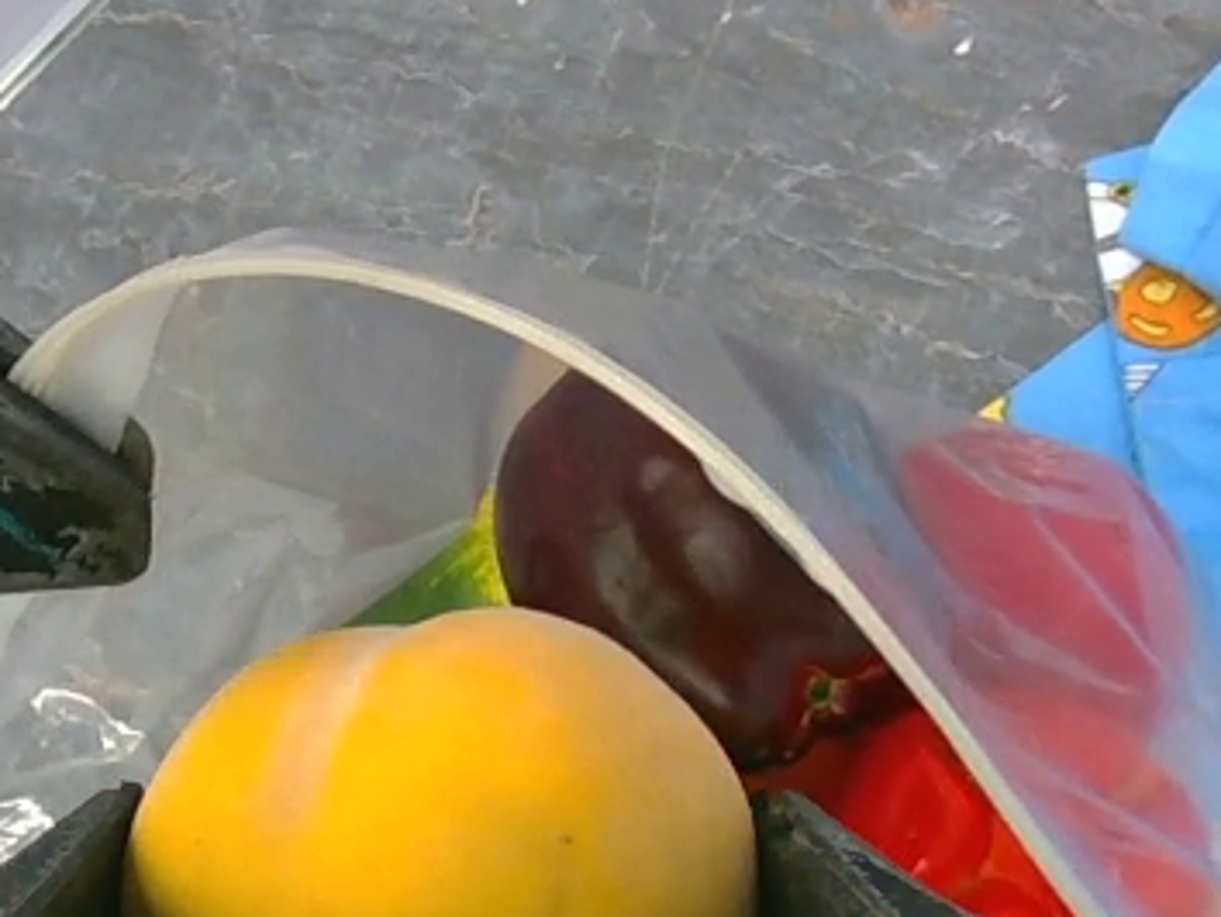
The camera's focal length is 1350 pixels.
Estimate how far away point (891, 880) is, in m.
0.114
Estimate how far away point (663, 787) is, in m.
0.123
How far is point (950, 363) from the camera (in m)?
0.354
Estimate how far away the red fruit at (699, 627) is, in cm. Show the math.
Actual span ~ 7.7 cm
Endpoints: (511, 439), (809, 736)
Span in pixels = sqrt((809 - 511)**2 + (736 - 439)**2) = 421 px
Depth = focal length * actual span / span in pixels = 1350 * 7.7 / 421 = 24.7 cm
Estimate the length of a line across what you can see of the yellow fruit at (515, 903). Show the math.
Actual span ~ 5.8 cm
Endpoints: (125, 903), (750, 903)
Span in pixels = 750 - 125 = 625 px
